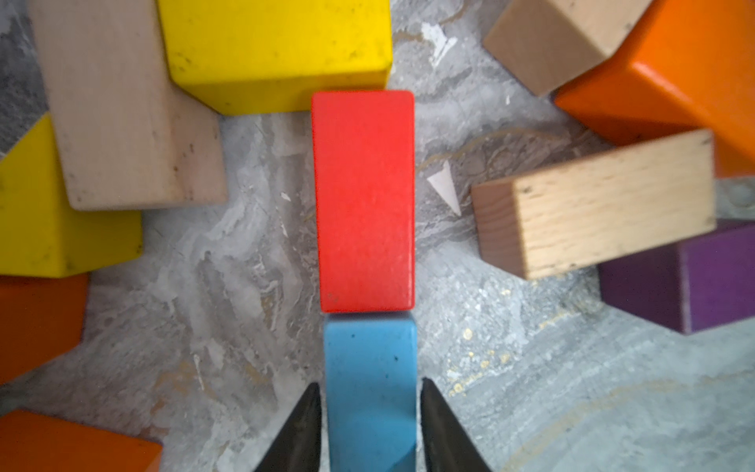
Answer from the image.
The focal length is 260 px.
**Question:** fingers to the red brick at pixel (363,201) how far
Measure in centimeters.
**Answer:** 6 cm

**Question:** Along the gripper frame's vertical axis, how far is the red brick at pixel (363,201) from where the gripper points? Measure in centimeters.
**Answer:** 6 cm up

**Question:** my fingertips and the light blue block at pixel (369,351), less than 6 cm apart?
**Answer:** yes

